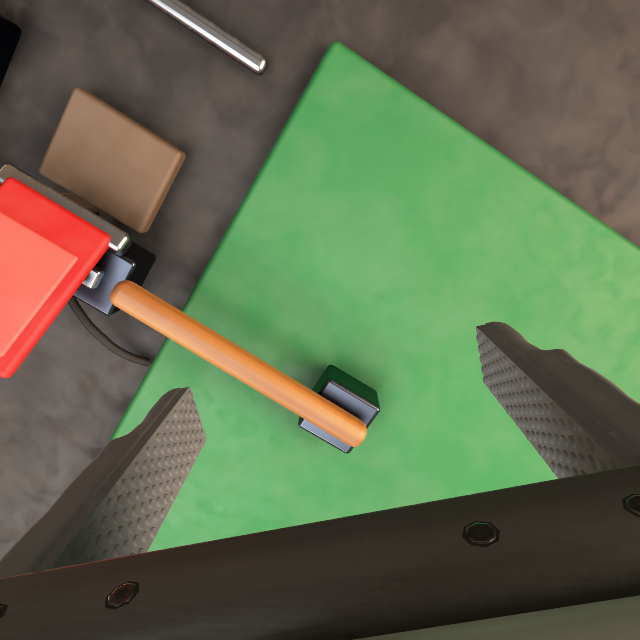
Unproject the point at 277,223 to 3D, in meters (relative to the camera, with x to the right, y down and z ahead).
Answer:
(-0.037, -0.084, 0.412)

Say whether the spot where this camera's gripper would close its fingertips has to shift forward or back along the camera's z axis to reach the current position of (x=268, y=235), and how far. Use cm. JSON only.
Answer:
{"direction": "forward", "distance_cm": 23.1}

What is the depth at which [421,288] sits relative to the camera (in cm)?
42.2

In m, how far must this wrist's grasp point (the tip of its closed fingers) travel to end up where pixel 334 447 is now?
0.299

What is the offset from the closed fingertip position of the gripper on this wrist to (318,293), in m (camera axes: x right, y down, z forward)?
(-0.007, -0.049, 0.243)

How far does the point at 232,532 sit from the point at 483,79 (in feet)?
1.600

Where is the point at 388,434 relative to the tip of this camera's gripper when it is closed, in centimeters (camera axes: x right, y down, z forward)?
(6.0, 8.6, 27.6)

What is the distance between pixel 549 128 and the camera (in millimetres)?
401

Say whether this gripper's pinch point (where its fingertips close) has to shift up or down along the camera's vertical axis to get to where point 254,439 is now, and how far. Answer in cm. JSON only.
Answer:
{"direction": "down", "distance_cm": 9.2}

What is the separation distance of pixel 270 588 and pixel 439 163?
38.6cm

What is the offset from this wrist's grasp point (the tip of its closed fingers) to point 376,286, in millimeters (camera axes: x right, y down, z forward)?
(44, -55, 239)

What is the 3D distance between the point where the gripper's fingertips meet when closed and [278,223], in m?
0.256

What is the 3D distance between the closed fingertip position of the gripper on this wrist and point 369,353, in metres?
0.259

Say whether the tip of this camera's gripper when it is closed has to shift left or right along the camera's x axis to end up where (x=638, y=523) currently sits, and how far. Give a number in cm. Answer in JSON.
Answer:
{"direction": "right", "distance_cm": 3.3}

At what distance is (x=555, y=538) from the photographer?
0.193 feet

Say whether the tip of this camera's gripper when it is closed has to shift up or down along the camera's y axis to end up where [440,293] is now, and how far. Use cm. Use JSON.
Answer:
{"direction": "up", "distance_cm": 4.9}

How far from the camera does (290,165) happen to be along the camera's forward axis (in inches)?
15.71

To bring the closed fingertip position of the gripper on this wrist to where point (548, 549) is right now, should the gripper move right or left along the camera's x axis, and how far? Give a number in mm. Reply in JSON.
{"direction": "right", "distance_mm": 22}

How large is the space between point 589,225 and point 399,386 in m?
0.214

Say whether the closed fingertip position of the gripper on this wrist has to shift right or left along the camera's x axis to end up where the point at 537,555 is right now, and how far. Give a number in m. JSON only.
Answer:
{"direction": "right", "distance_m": 0.020}
